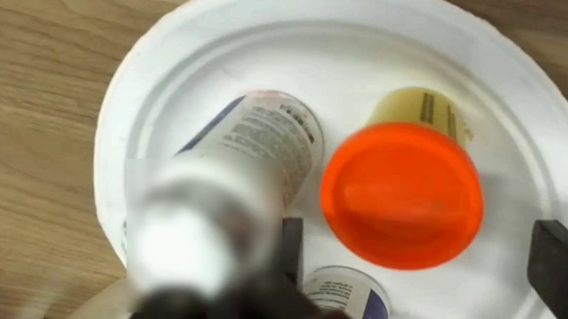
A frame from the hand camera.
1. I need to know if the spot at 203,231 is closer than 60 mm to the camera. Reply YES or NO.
NO
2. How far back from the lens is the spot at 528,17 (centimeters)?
17.3 cm
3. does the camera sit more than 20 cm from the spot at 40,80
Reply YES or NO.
YES
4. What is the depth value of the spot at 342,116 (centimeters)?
21.1 cm
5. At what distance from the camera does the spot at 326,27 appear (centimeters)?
18.2 cm
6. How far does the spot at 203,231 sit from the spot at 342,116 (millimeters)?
86 mm
